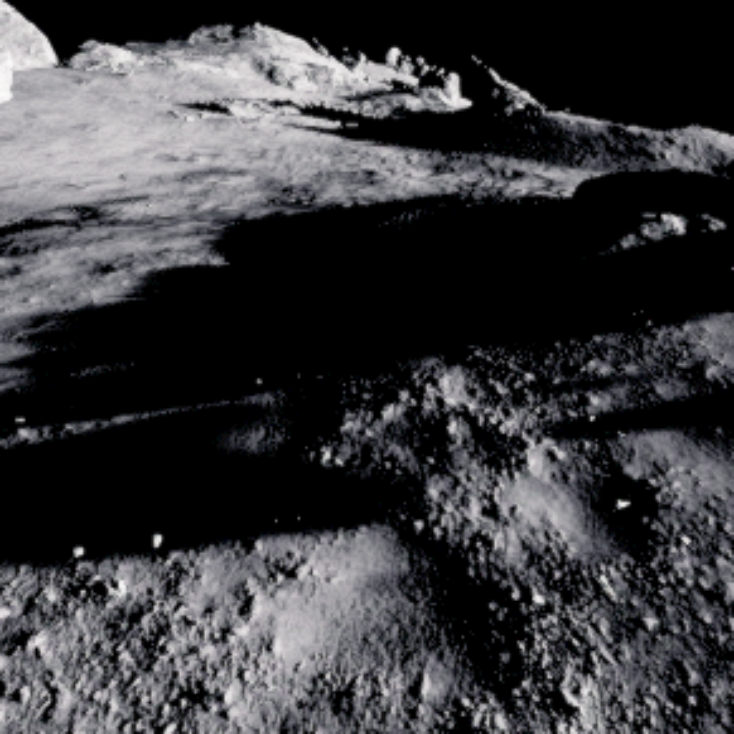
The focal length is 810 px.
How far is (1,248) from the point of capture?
1170 centimetres

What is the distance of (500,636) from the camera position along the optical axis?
12.0ft

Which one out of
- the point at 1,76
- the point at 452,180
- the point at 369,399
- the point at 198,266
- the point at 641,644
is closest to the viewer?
the point at 641,644

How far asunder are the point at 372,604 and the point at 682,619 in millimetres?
1401

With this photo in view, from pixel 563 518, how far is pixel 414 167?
31319 millimetres

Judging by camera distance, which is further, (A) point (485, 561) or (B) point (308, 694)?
(A) point (485, 561)

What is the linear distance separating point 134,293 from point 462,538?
5984 millimetres

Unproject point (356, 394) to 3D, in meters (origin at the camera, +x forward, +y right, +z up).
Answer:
(5.40, -0.03, -0.15)

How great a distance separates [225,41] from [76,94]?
2443cm

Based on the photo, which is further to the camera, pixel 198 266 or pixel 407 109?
pixel 407 109

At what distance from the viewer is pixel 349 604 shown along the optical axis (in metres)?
3.81

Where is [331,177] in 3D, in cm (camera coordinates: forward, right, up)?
(2941, -116, 700)

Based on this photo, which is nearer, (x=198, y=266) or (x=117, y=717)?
(x=117, y=717)

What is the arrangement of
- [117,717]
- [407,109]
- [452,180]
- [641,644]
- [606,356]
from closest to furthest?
1. [117,717]
2. [641,644]
3. [606,356]
4. [452,180]
5. [407,109]

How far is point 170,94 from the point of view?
4449 cm

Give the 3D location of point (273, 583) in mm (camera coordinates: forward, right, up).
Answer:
(3910, -373, -933)

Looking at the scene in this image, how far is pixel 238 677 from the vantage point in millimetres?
3470

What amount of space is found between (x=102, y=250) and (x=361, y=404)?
7271 millimetres

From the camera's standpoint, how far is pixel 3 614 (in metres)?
3.74

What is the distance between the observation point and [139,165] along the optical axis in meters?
27.9

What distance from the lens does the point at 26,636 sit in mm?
3640

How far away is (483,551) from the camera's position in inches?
162

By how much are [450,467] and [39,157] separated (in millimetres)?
26664
